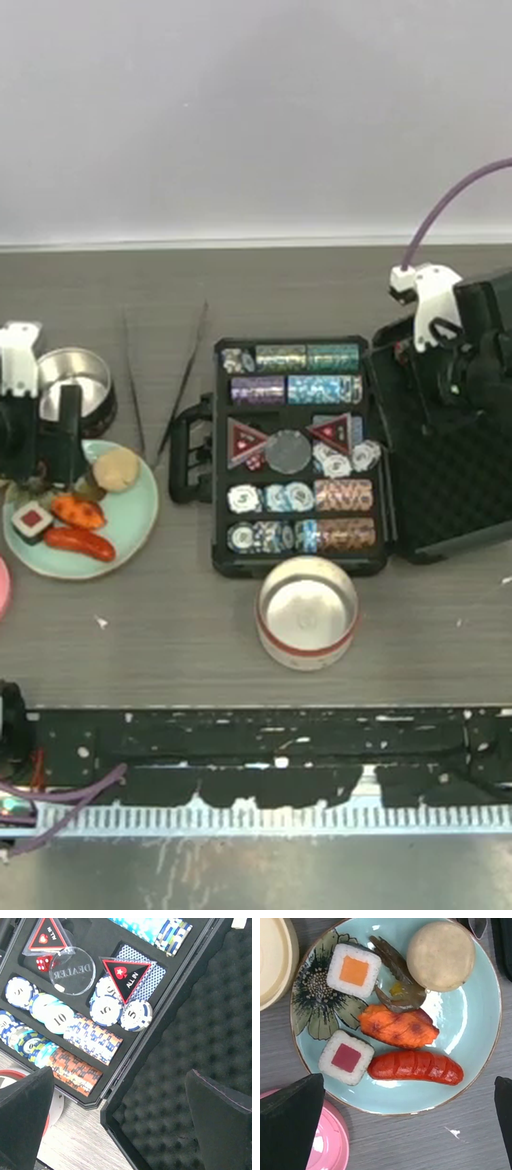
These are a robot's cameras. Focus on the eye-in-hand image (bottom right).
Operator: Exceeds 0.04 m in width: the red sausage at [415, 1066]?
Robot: no
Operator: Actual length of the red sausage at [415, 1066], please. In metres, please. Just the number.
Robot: 0.091
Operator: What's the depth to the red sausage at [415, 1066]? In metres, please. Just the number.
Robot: 0.273
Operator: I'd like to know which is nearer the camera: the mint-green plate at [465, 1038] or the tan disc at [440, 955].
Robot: tan disc
